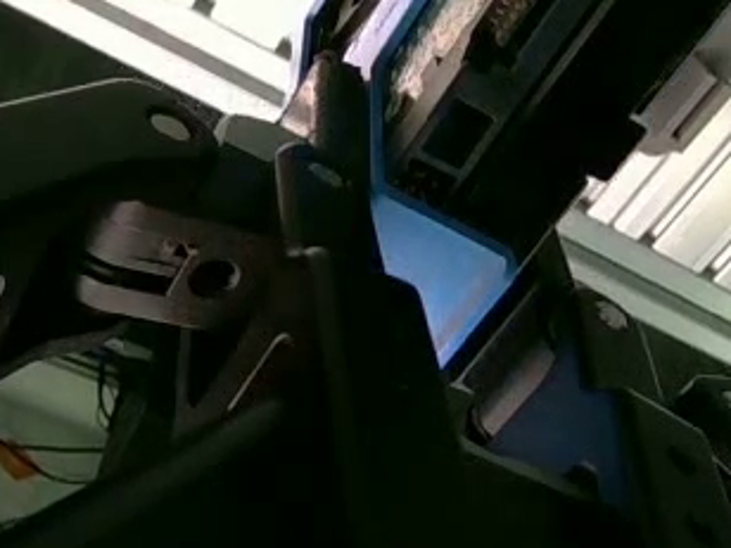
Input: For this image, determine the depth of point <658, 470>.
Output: 0.097 m
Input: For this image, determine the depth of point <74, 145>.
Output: 0.099 m
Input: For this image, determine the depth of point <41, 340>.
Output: 0.104 m
